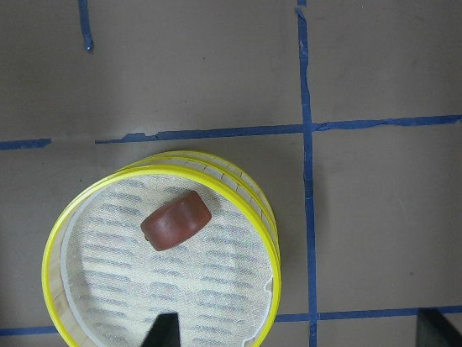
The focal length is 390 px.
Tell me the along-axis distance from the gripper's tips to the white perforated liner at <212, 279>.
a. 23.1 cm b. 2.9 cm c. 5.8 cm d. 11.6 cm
a. 23.1 cm
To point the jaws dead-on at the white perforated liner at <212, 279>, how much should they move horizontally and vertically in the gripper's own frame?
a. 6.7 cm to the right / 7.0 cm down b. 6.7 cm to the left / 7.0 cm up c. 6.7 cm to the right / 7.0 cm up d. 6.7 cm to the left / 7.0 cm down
d. 6.7 cm to the left / 7.0 cm down
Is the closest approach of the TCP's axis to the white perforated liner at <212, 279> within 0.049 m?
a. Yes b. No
b. No
